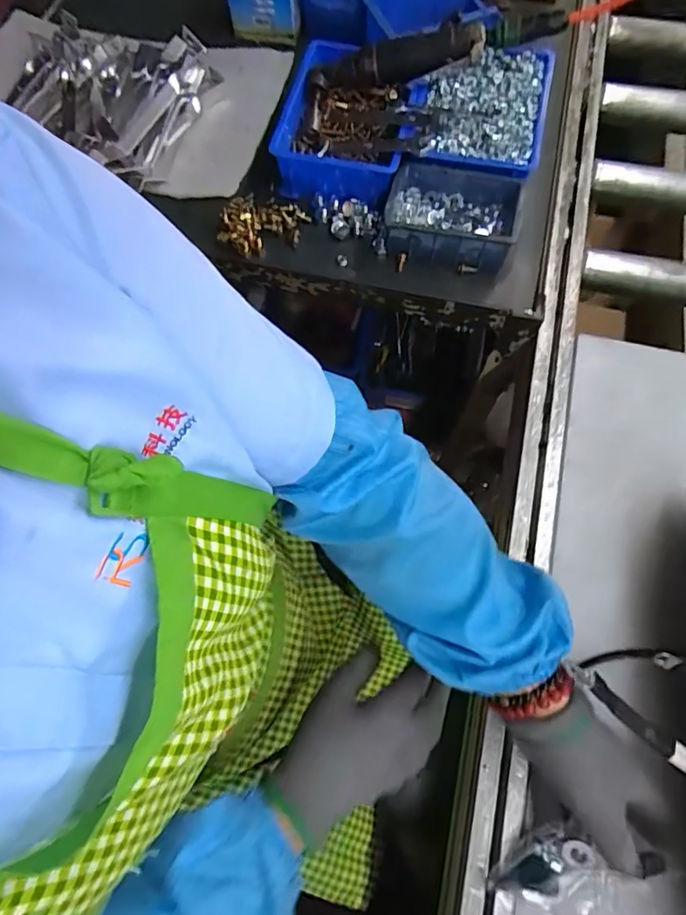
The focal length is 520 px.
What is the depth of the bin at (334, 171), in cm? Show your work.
Edges: (336, 42), (336, 197)
True size across the line of sight: about 19.0 cm
Size in the image = 197 - 42 = 155 px
Depth = focal length * true size / size in the image = 520 * 19.0 / 155 = 63.7 cm
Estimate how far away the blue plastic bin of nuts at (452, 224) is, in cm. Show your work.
Edges: (385, 206), (518, 230)
True size across the line of sight: about 15.4 cm
Size in the image = sqrt((518 - 385)^2 + (230 - 206)^2) = 135 px
Depth = focal length * true size / size in the image = 520 * 15.4 / 135 = 59.3 cm
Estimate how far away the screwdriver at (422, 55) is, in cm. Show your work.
Edges: (307, 84), (565, 13)
True size across the line of sight: about 30.5 cm
Size in the image = sqrt((565 - 307)^2 + (84 - 13)^2) = 268 px
Depth = focal length * true size / size in the image = 520 * 30.5 / 268 = 59.2 cm
